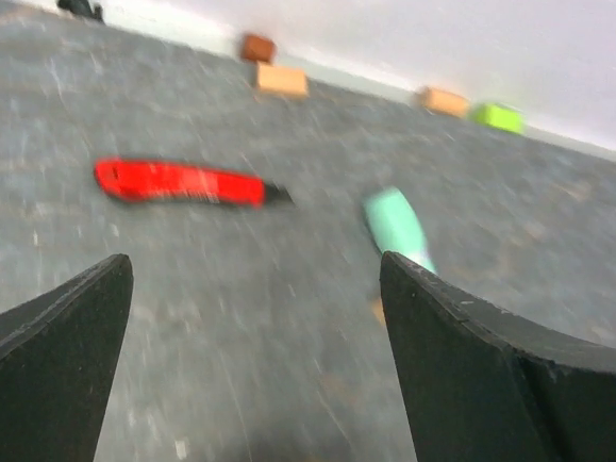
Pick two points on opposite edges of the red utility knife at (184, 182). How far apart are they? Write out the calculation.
Actual size ~ 16.4 cm
Edge pixels: (96, 178), (284, 188)
Size in the image = sqrt((284 - 96)**2 + (188 - 178)**2) = 188 px
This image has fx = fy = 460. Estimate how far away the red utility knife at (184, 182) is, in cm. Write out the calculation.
Distance from the camera = focal length * actual size / size in the image = 460 * 16.4 / 188 = 40.1 cm
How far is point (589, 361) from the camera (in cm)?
6.6
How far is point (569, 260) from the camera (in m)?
0.531
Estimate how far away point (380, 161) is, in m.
0.479
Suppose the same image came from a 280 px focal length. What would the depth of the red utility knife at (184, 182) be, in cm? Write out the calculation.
Distance from the camera = focal length * actual size / size in the image = 280 * 16.4 / 188 = 24.4 cm
